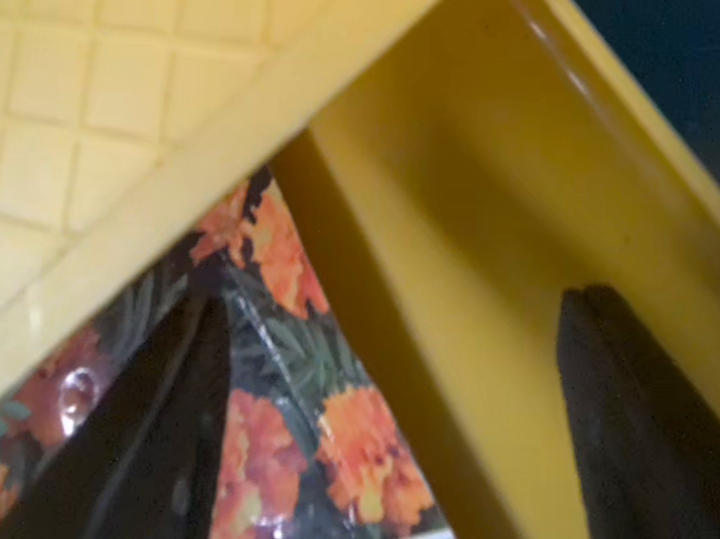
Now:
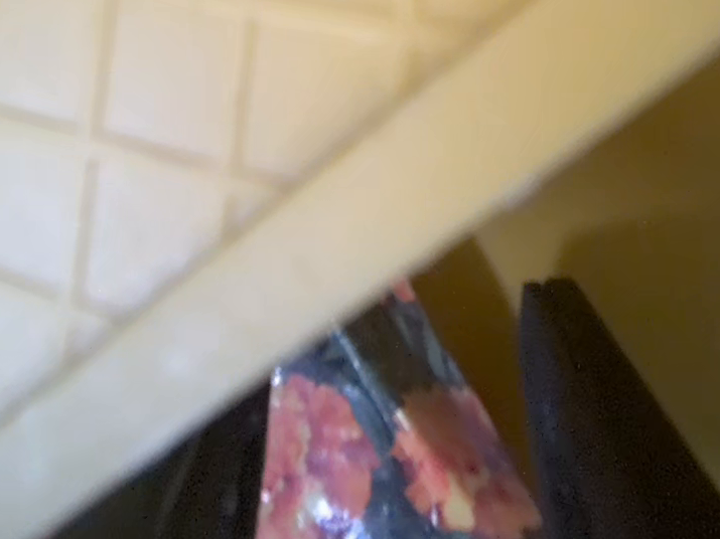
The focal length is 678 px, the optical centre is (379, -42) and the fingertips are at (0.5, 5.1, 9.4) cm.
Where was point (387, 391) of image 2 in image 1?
[312, 399]
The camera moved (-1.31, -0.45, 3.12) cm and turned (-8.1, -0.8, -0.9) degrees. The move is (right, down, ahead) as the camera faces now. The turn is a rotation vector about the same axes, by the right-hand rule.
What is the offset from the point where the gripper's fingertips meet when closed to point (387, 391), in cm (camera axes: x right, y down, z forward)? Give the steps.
Match in image 1: (312, 399)
Lens distortion: small
Corrected for the turn = (312, 399) rotated by (8.1, 0.8, 0.9) degrees = (321, 272)
Parallax in y = 272 - 391 = -119 px
Pixels from centre = 272 - (-42) = 314 px
Depth = (focal length × move down - pixels from centre × move ahead) / parallax = (678 × (-0.45) - 314 × 3.12) / (-119) = (-305.1 - 979.68) / (-119) = -1284.78 / (-119) = 10.8 cm
Right of the camera ≈ 0.1 cm
Down from the camera ≈ 6.5 cm
From the fingertips = (right, down, depth) - fingertips = (0.1, 6.5, 10.8) - (0.5, 5.1, 9.4) = (-0.4, 1.4, 1.4) cm
Would the fingertips close on that exact spot? no
